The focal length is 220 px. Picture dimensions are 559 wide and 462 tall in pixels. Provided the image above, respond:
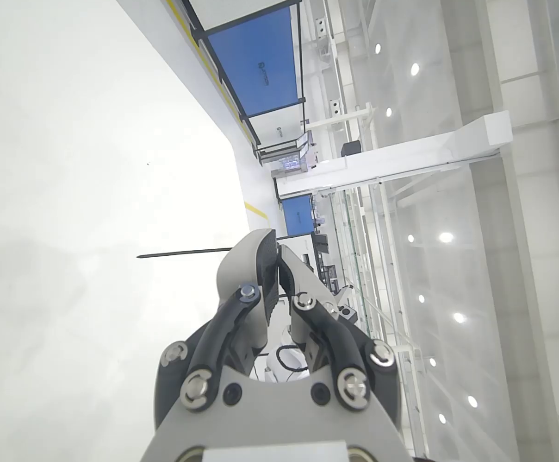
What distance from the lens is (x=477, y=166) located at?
2.634 meters

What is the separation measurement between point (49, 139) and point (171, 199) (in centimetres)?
16.4

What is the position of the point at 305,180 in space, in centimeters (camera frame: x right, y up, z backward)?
(47.0, 88.9, -386.2)

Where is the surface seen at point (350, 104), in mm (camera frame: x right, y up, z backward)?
(1412, 2482, -4343)

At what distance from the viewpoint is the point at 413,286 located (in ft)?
12.891

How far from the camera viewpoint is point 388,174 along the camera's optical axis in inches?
123.01

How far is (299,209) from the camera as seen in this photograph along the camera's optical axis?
452.2 cm

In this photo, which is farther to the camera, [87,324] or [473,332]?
[473,332]

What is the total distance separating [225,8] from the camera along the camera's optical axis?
1.686 m

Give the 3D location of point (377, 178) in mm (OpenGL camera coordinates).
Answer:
(1489, 797, -3293)

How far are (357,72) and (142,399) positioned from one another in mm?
5404

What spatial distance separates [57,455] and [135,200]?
0.786 ft

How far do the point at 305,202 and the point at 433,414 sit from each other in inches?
184.40

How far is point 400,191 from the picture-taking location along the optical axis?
13.010ft

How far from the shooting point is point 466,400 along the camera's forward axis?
296.3cm

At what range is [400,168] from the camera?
119.43 inches

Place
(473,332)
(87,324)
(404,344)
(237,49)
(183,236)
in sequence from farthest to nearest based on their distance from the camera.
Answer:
(404,344) > (473,332) > (237,49) > (183,236) > (87,324)

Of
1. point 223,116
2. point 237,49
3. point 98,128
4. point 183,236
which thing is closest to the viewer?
point 98,128

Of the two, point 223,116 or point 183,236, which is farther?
point 223,116

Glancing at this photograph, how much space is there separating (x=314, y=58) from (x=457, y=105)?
2472mm

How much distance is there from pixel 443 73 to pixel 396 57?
3.574ft

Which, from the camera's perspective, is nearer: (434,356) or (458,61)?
(458,61)

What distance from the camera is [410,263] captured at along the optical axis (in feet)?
12.990
